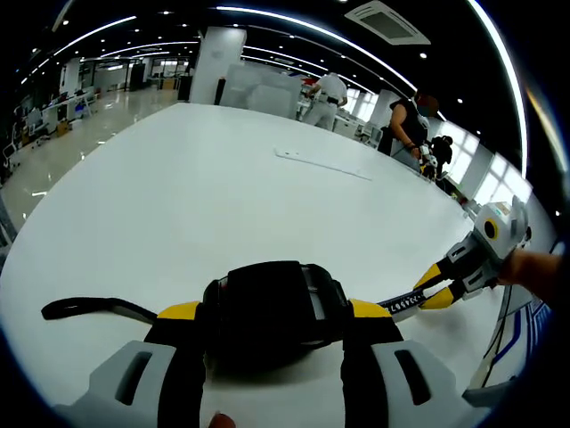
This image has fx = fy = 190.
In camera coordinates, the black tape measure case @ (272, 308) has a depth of 0.074 m.
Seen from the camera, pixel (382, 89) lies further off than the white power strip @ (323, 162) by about 4.207 m.
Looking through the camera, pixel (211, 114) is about 0.645 m away.
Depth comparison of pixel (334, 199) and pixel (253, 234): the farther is pixel (334, 199).
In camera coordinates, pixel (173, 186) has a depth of 0.243 m.
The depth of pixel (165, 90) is 3.635 m.
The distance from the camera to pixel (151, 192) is 0.220 m.
